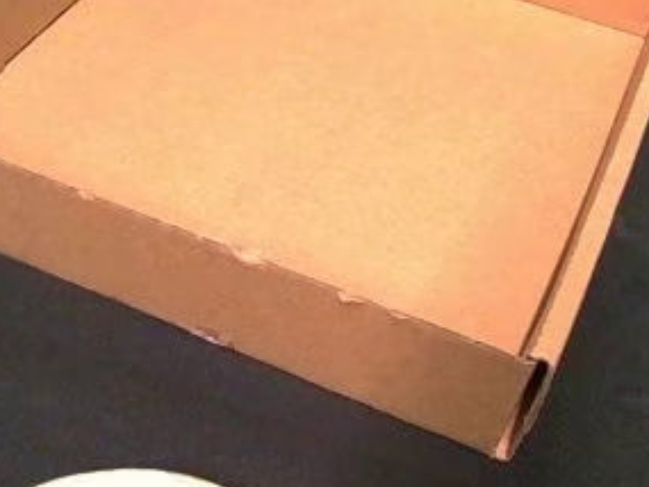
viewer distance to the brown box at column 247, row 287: 0.207 meters.
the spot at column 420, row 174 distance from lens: 0.277 meters.
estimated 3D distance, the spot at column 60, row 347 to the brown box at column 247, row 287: 0.054 meters.
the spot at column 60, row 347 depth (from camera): 0.225 meters.
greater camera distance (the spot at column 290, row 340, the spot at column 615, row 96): The spot at column 615, row 96.
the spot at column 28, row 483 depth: 0.198 meters.
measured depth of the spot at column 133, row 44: 0.314 meters.
